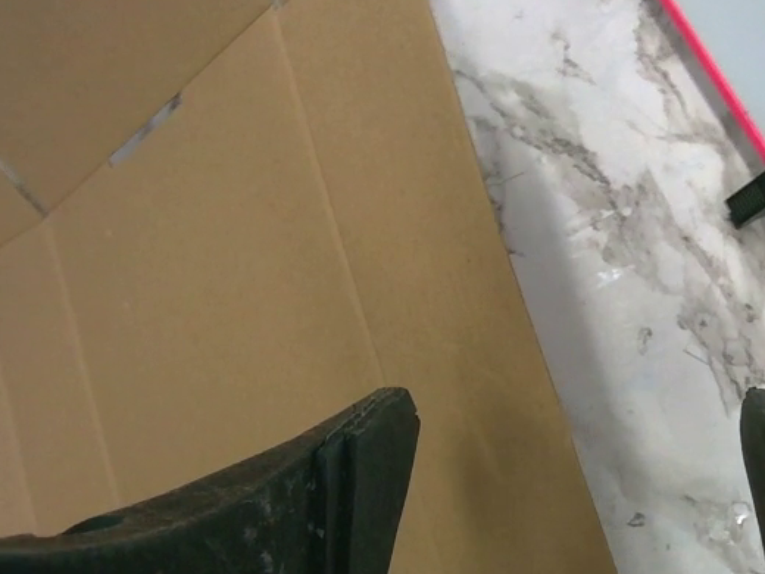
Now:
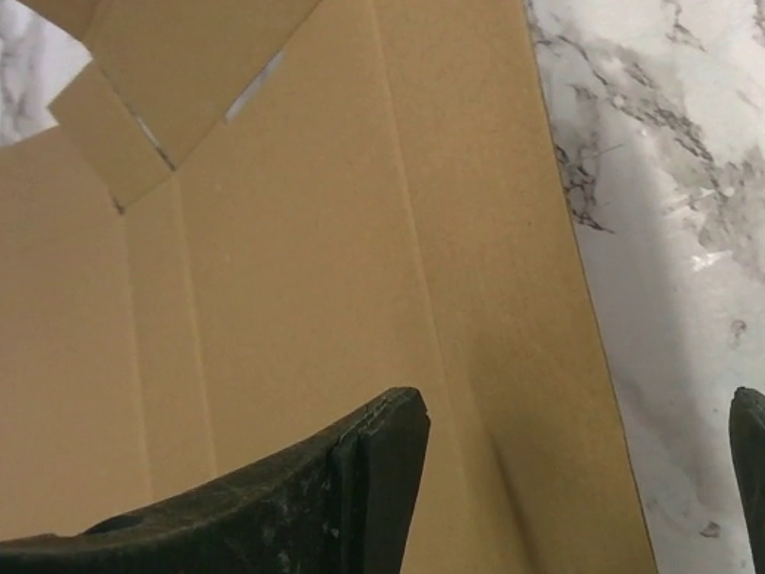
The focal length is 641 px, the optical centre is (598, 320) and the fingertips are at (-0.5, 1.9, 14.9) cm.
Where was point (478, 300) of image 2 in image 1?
[422, 332]
